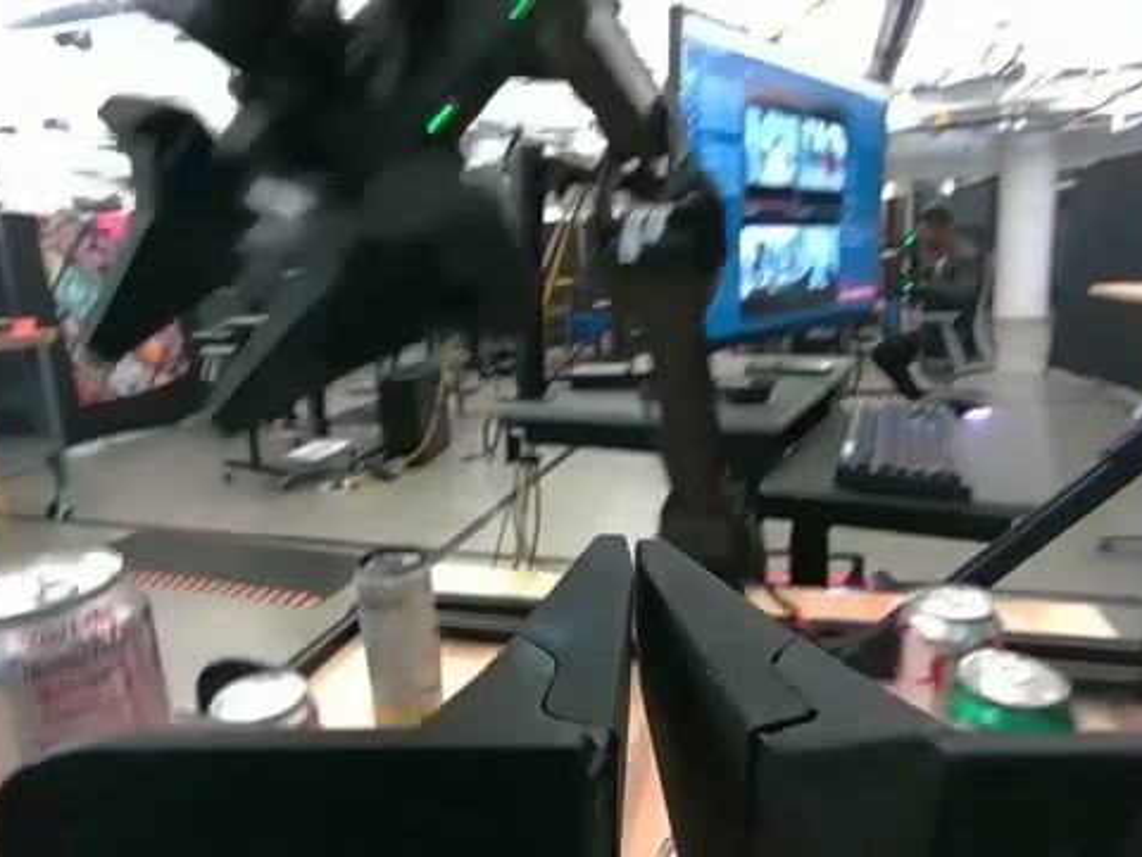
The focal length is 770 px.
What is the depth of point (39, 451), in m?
4.17
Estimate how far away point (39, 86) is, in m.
4.73
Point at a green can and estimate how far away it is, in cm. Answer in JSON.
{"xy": [1012, 693], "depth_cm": 41.7}
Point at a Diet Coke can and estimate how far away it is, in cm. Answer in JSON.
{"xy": [48, 682], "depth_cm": 24.5}
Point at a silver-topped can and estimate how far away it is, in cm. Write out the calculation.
Pixel: (393, 579)
Edges: (364, 642), (439, 631)
Apparent span = √((439 − 364)² + (642 − 631)²) = 76 px
Real span ≈ 5.5 cm
Depth = focal length × real span ÷ apparent span = 770 × 5.5 ÷ 76 = 55.7 cm
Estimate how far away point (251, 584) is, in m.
3.02
